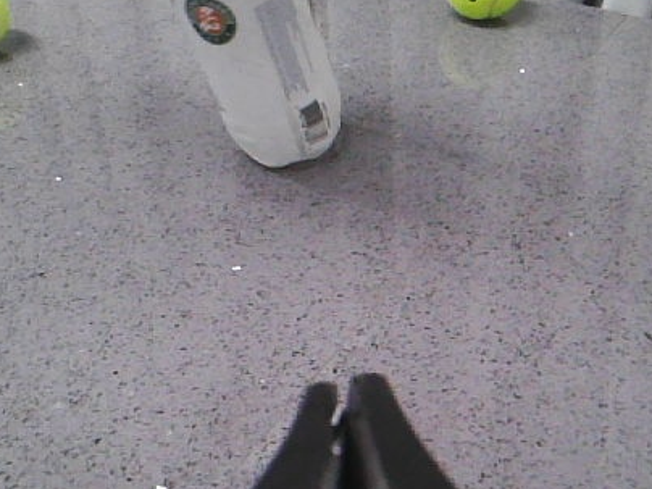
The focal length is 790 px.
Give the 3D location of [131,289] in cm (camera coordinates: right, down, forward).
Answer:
(-10.2, 2.4, 42.2)

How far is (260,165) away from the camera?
504 mm

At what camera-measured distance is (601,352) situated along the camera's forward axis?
37.8 centimetres

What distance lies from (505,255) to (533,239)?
22 mm

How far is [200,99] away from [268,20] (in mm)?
172

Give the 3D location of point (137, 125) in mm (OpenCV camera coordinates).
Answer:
(-129, -82, 547)

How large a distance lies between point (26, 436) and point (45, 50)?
38.0 centimetres

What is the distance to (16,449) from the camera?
349mm

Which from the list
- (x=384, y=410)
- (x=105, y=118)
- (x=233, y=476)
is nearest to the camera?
(x=384, y=410)

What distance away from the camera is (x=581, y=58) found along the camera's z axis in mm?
600

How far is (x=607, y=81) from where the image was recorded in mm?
572

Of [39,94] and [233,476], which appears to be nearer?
[233,476]

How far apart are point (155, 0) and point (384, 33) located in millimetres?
212

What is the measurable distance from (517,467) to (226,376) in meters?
0.136

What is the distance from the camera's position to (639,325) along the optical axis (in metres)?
0.391

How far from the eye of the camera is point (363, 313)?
40.3cm

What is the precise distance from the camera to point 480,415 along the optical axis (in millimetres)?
353

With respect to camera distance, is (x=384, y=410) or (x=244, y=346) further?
(x=244, y=346)

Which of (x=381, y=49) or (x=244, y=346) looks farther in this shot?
(x=381, y=49)

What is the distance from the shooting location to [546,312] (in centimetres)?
40.0

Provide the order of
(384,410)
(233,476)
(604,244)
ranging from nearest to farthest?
(384,410) → (233,476) → (604,244)

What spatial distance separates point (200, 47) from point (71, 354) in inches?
6.74

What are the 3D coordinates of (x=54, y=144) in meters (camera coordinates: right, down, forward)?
(-0.180, -0.066, 0.531)
